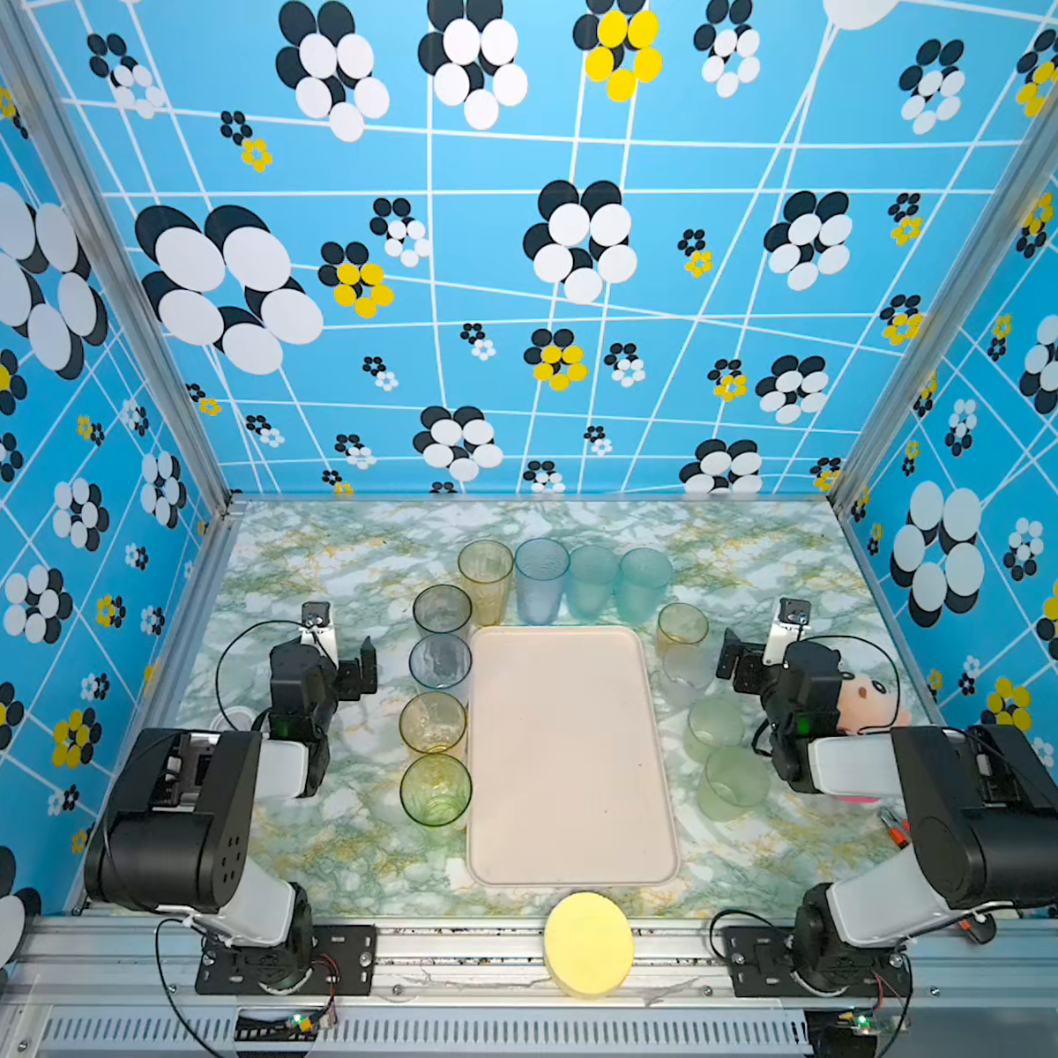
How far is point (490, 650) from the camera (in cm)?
102.4
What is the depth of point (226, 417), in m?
1.128
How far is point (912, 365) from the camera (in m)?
1.017
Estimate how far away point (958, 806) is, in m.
0.466
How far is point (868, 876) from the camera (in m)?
0.600
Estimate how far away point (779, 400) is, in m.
1.107
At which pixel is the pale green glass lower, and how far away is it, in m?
(733, 779), 0.888 m
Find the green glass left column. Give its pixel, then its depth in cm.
(436, 792), 84.4 cm
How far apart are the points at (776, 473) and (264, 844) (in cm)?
105.7
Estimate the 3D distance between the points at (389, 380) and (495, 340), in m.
0.190
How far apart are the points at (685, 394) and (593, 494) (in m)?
0.263
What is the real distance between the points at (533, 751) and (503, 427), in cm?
56.4
